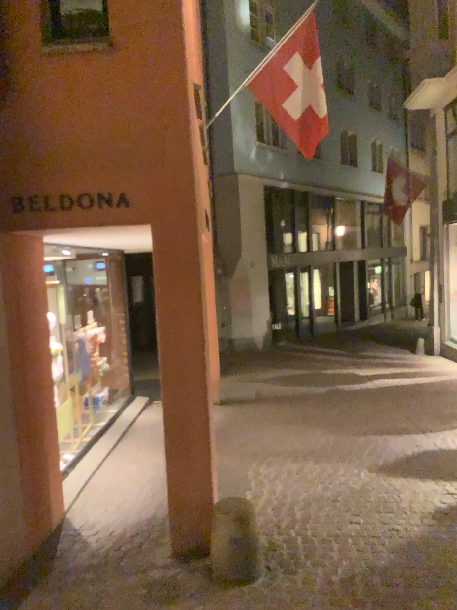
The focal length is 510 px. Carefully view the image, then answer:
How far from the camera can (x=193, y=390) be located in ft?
10.5

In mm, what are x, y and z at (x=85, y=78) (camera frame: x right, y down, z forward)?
(-846, -1310, 3053)

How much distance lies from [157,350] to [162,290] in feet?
1.24

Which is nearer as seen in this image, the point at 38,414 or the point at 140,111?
the point at 140,111

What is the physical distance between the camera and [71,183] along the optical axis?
3102 millimetres

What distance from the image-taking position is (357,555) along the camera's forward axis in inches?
129

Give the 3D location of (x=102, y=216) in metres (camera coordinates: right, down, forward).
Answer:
(-0.76, -0.50, 3.12)

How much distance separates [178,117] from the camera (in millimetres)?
3082

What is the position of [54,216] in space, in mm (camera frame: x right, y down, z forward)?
(-1055, -497, 3123)

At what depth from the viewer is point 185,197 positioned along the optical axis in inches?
123

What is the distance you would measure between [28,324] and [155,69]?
1.82 m

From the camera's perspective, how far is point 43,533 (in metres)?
3.57

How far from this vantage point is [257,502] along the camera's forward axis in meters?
4.14

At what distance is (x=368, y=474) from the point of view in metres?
4.69

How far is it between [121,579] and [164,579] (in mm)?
256

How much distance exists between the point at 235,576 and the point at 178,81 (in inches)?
116

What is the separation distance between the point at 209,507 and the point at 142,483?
1517mm

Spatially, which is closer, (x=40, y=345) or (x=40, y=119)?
(x=40, y=119)

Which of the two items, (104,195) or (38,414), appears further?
(38,414)

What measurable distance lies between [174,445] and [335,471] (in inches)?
84.8

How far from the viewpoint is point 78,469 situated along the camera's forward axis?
482 cm
